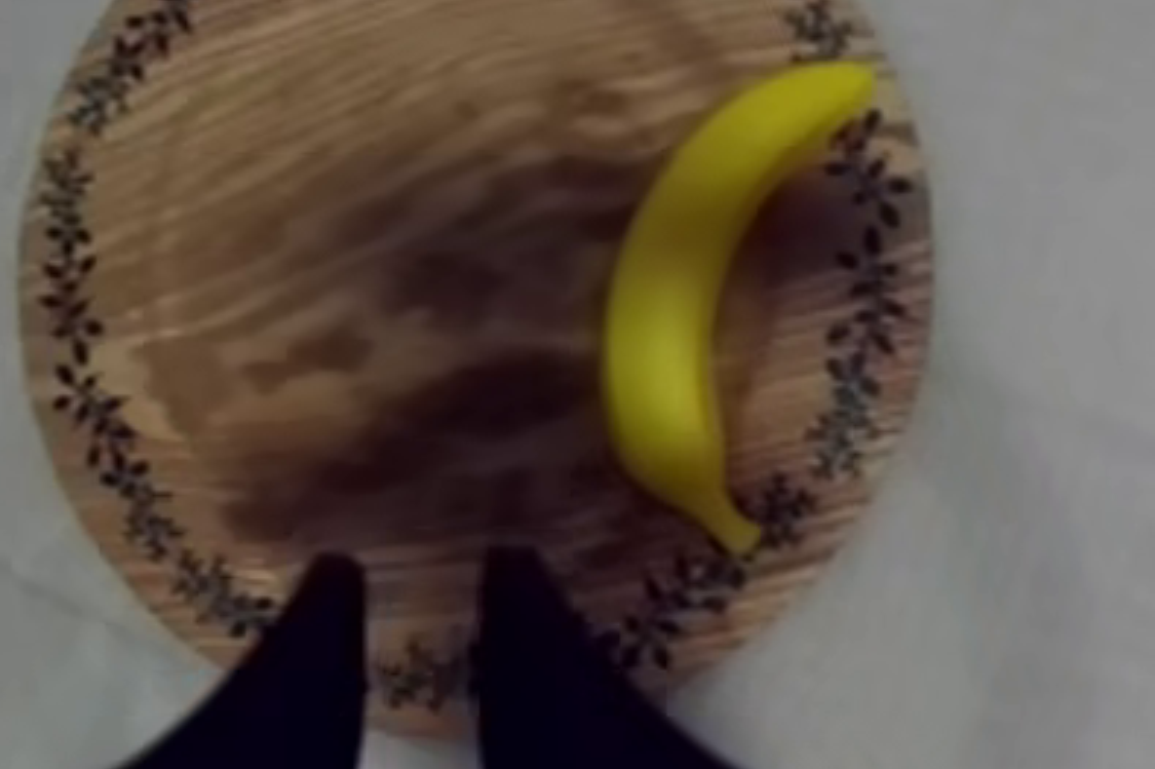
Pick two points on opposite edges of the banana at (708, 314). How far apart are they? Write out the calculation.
Physical size ≈ 12.6 cm
Endpoints: (661, 501), (770, 76)
Apparent size = √((770 - 661)² + (501 - 76)²) = 439 px
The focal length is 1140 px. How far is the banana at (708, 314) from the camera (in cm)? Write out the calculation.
Depth = focal length × physical size / apparent size = 1140 × 12.6 / 439 = 32.7 cm
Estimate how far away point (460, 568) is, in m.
0.35
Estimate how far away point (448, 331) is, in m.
0.36
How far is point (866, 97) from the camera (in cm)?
31.3
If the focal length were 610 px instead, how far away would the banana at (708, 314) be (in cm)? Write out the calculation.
Depth = focal length × physical size / apparent size = 610 × 12.6 / 439 = 17.5 cm
